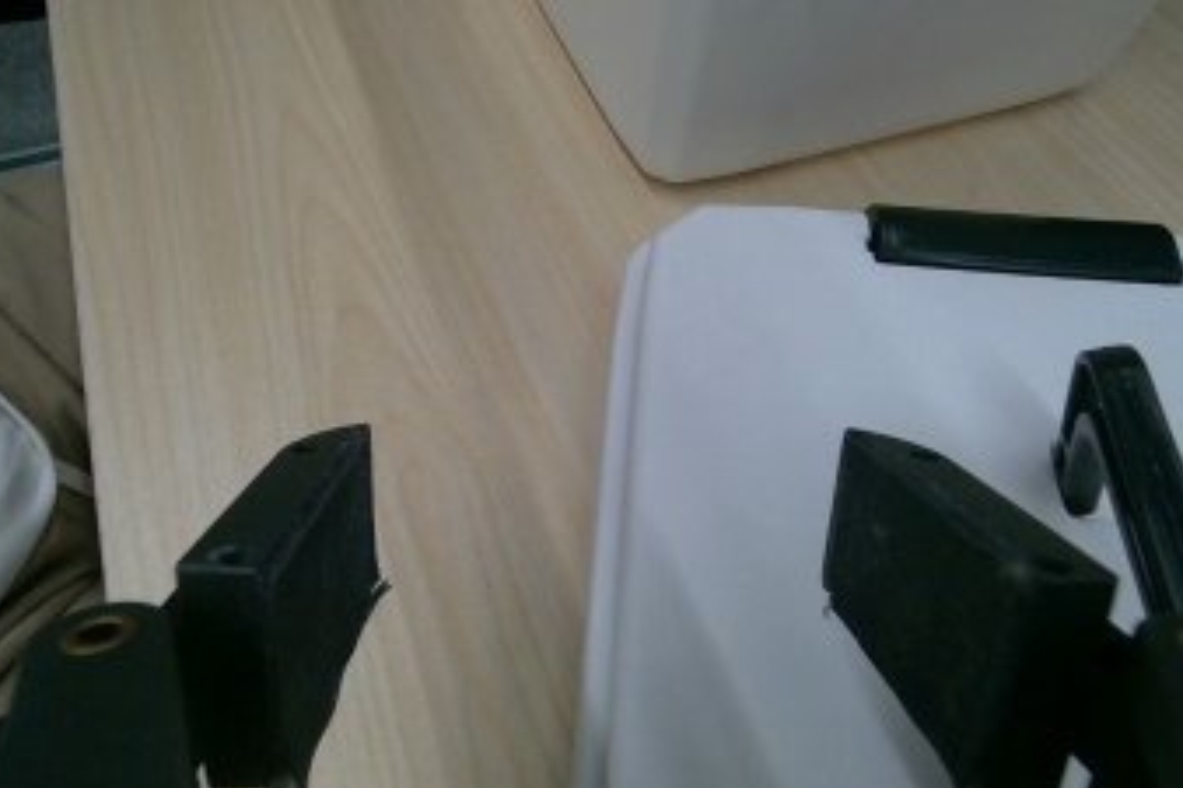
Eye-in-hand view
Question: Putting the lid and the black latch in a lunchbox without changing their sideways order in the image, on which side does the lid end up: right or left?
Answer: Left

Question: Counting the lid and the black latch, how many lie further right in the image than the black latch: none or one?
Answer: None

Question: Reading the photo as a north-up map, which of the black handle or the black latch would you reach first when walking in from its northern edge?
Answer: The black latch

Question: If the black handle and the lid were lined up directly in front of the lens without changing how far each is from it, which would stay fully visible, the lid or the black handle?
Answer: The black handle

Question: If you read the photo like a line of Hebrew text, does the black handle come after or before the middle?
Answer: Before

